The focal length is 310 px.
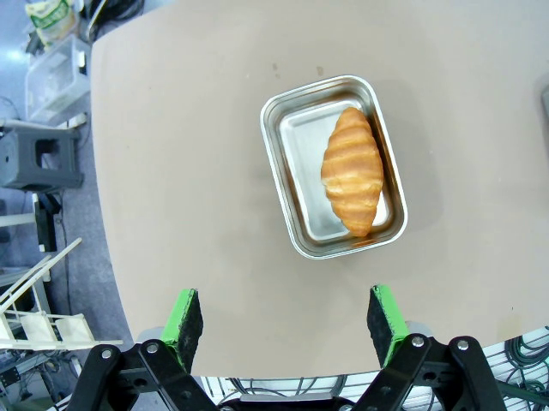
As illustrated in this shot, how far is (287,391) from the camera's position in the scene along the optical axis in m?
0.570

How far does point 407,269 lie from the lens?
1.183 feet

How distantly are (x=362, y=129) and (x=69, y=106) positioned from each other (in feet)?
6.294

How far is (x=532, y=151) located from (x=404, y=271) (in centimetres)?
24.5

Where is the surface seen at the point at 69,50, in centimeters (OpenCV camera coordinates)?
(-122.8, -95.8, 140.0)

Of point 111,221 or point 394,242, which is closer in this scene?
point 394,242

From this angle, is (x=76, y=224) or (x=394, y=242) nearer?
(x=394, y=242)

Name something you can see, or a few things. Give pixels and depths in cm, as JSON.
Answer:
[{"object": "open rectangular stainless-steel tub", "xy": [296, 189], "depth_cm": 37.2}, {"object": "golden-brown ridged croissant", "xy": [352, 169], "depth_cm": 32.2}]

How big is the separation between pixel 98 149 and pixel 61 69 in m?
1.652

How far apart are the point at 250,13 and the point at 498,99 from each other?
35.8 cm

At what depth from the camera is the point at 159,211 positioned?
17.02 inches

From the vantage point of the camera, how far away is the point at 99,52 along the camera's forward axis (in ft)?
1.449

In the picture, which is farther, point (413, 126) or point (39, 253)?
point (39, 253)

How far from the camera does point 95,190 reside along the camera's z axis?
1.500 meters

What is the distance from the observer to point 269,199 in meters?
0.393

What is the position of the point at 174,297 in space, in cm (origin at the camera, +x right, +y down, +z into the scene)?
(-14.9, 13.2, 43.9)

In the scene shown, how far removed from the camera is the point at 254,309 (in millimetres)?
411

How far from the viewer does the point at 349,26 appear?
1.146 ft
